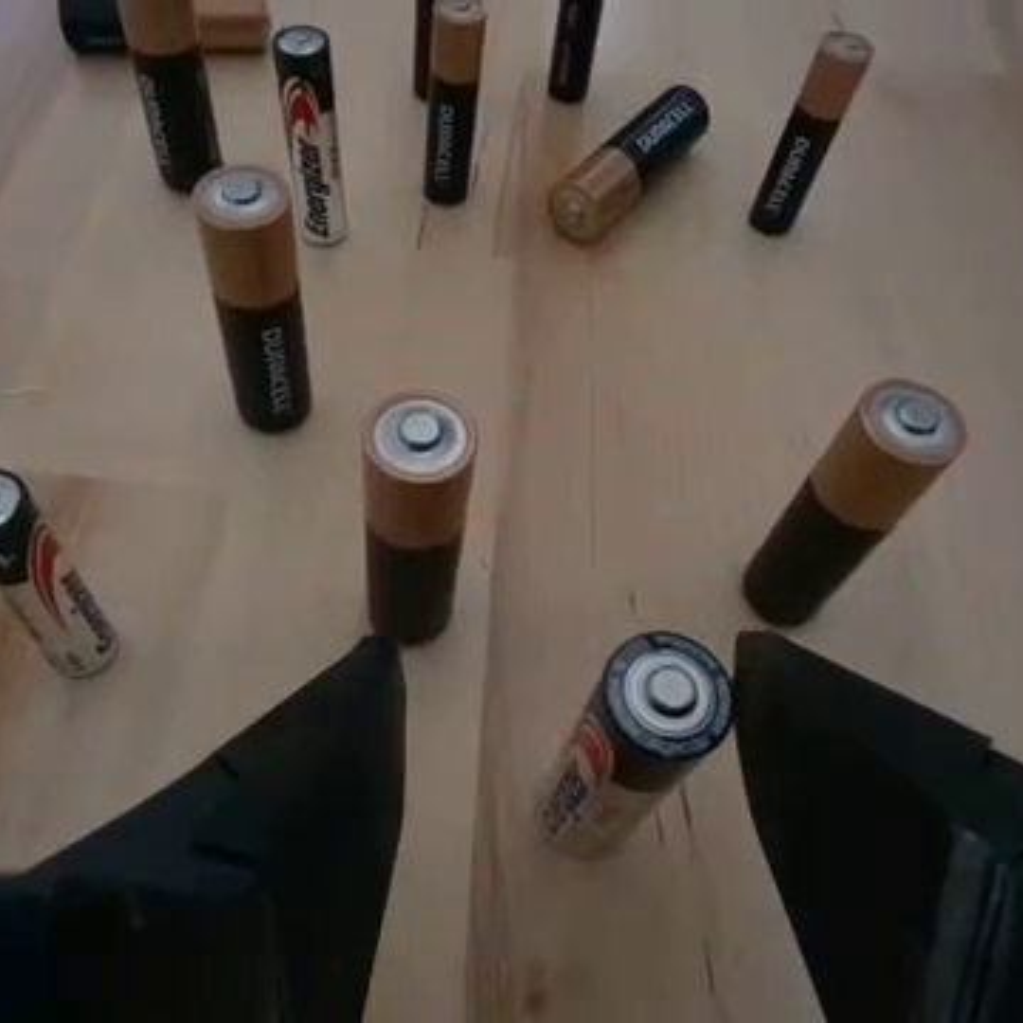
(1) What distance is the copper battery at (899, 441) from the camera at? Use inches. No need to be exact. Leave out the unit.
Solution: 5
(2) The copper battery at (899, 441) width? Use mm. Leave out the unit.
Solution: 14
